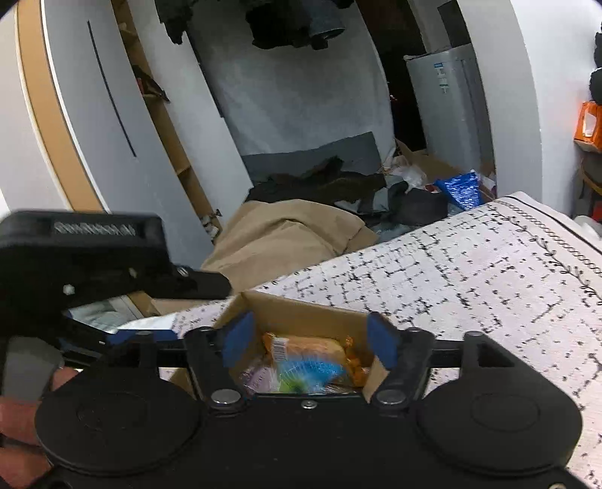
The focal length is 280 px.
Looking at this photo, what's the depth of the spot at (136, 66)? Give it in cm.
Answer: 114.2 cm.
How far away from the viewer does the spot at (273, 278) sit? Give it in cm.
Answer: 54.9 cm.
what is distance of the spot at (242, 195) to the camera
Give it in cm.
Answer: 170.1 cm.
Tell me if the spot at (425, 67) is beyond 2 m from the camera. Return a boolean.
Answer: False
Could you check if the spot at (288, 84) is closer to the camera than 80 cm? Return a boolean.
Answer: False
